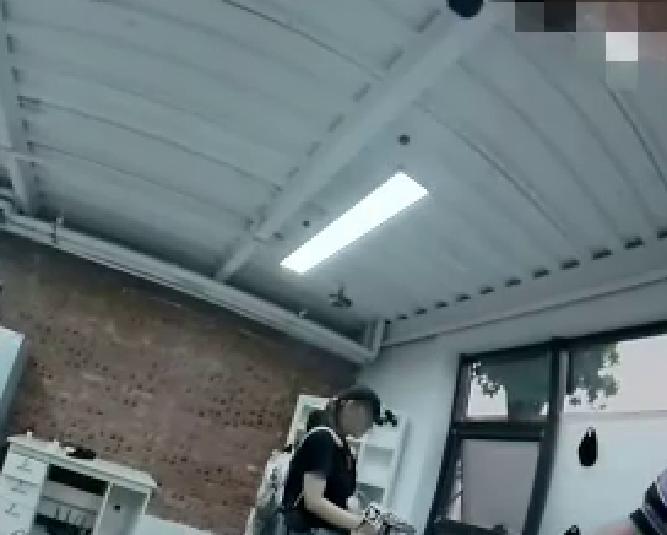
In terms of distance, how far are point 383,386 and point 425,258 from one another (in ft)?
5.08

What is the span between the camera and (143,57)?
184.4 centimetres

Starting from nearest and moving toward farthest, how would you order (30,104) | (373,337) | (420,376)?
(30,104) < (420,376) < (373,337)

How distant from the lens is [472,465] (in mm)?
3166

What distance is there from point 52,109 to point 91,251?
4.289ft

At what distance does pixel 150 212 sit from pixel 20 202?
1213mm

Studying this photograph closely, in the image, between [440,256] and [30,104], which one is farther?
[440,256]

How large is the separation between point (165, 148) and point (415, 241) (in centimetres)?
188.1

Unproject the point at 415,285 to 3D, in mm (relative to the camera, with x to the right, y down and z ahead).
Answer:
(715, 146, 3553)

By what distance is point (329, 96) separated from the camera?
2.10 m

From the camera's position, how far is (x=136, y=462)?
105.94 inches

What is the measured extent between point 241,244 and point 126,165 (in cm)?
112.3

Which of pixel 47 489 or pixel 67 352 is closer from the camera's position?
pixel 47 489

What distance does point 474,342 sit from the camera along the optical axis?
3563mm

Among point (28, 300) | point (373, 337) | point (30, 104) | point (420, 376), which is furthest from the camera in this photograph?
point (373, 337)

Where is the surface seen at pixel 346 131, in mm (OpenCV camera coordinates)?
(94, -696, 2087)

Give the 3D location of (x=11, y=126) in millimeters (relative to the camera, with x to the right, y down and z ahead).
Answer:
(-1982, -1158, 1955)

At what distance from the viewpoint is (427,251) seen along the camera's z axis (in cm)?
312.7

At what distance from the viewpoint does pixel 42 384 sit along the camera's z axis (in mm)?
2438

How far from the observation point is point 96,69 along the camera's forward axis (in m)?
1.87

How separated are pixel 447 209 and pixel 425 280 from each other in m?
0.90

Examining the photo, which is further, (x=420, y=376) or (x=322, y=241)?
(x=420, y=376)

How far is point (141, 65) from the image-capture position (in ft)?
6.17
